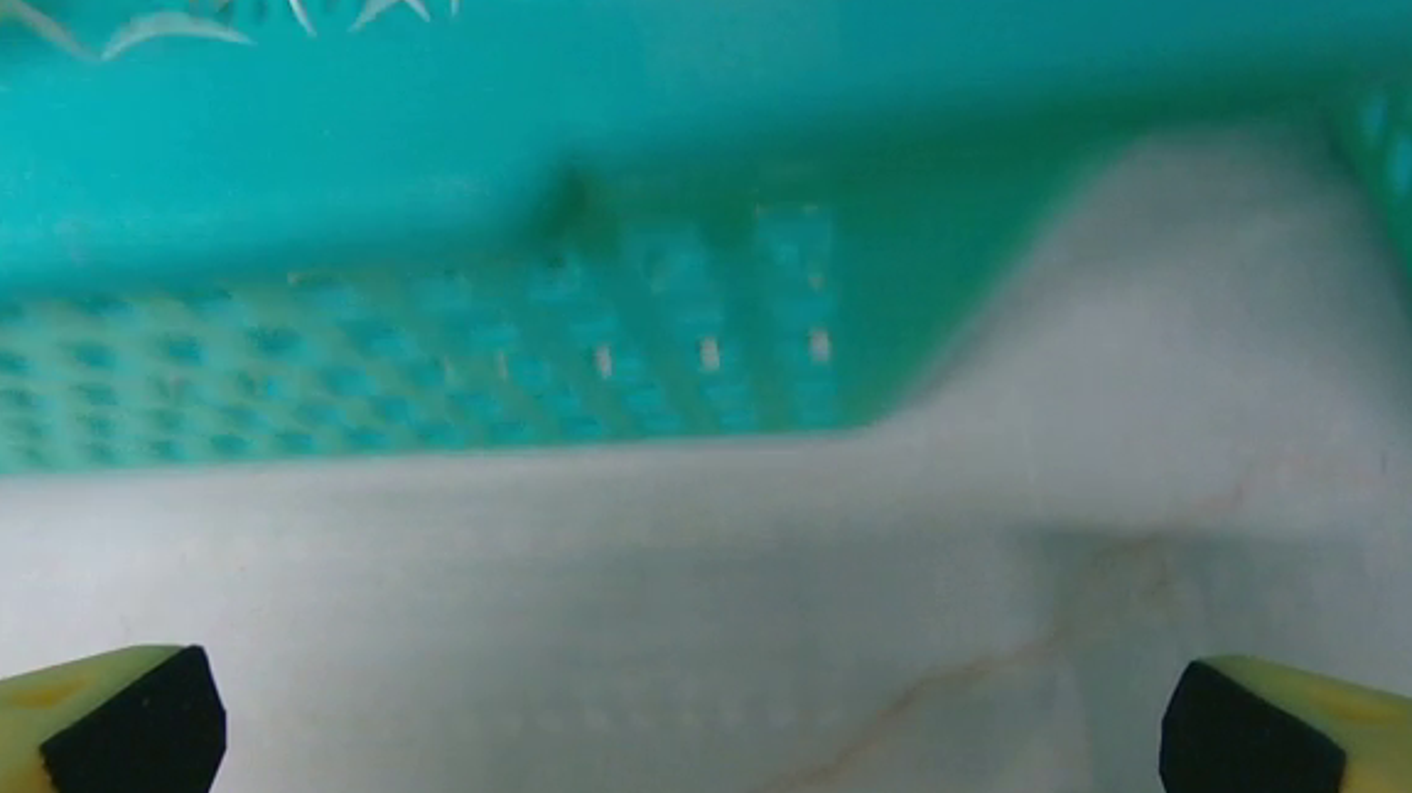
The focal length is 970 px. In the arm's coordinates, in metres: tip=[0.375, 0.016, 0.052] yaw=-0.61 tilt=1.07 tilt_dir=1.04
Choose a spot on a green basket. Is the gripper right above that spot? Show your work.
Green basket: at (143, 207)
Where the gripper would land: (727, 775)
Gap right in the image: about -0.019 m
Gap up in the image: about 0.008 m
Image right, in the arm's axes = (cos(yaw), sin(yaw)) = (cos(-0.61), sin(-0.61)) = (0.820, -0.573)
Image up, in the arm's axes = (-sin(yaw), cos(yaw)) = (0.573, 0.820)
Move = gap right * image right + gap up * image up = -0.019 * (0.820, -0.573) + 0.008 * (0.573, 0.820) = (-0.011, 0.017) m
Goal = tip + move = (0.375, 0.016) + (-0.011, 0.017) = (0.364, 0.033) m
Length of the move = sqrt((-0.011)^2 + 0.017^2) = 0.02025 m
Lined up (within 0.02 m)? 0.02025 >= 0.02, so no
